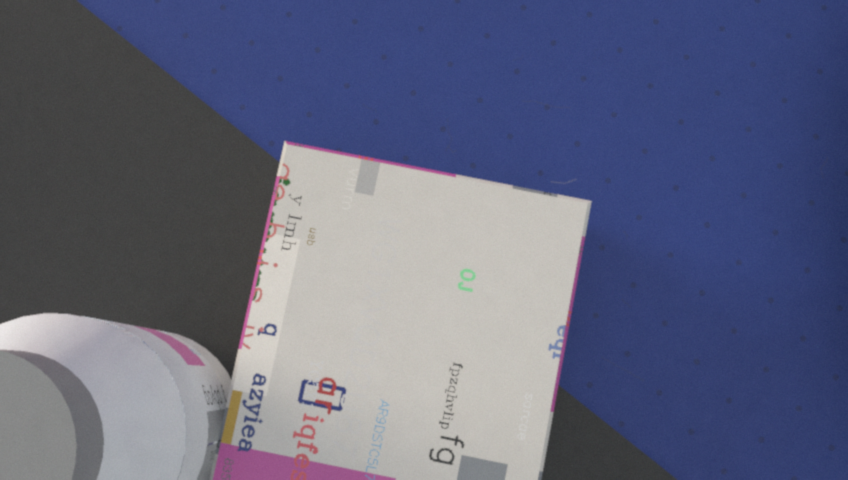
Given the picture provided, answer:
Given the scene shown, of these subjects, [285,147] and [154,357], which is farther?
[285,147]

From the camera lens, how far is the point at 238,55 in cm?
25.8

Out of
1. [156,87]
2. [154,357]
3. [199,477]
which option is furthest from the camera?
[156,87]

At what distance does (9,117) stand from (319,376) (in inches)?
4.18

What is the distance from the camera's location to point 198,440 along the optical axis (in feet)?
0.653

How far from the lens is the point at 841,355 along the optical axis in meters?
0.248

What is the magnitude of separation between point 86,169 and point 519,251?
4.32 inches

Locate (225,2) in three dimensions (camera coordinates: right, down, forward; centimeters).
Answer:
(-5.0, -6.0, 26.0)

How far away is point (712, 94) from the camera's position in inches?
10.11

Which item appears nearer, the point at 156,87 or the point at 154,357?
the point at 154,357

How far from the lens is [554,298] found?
8.71 inches

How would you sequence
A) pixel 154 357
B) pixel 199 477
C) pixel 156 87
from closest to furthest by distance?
pixel 154 357 < pixel 199 477 < pixel 156 87

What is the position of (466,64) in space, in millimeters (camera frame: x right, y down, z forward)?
(11, -44, 258)

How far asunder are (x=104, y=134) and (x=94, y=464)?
117mm

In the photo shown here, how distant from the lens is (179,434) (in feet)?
0.604

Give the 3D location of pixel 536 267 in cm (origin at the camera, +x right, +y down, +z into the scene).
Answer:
(2.4, 0.6, 22.2)

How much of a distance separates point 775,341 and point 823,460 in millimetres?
30

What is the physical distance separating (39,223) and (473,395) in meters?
0.115

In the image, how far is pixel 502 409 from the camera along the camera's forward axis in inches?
8.58

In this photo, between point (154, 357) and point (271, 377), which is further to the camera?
point (271, 377)

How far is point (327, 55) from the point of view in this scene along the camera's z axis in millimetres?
258

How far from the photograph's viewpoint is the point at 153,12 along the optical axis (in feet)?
0.852
